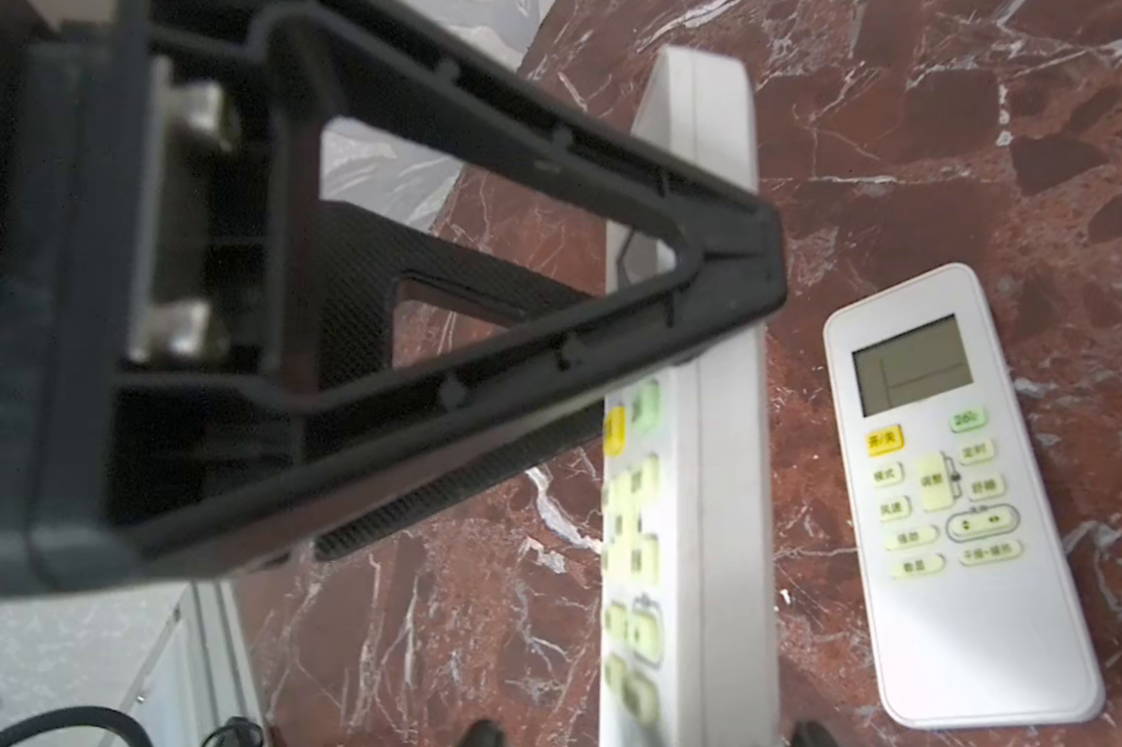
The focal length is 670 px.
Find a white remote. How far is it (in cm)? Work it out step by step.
Position in the image: (983, 646)
Edges: (876, 293), (1002, 724)
Apparent size = √((1002 - 876)² + (724 - 293)²) = 449 px
Physical size ≈ 13.0 cm
Depth = focal length · physical size / apparent size = 670 · 13.0 / 449 = 19.4 cm
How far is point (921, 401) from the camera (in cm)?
21.8
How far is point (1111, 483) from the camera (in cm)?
19.0
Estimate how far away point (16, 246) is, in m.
0.06
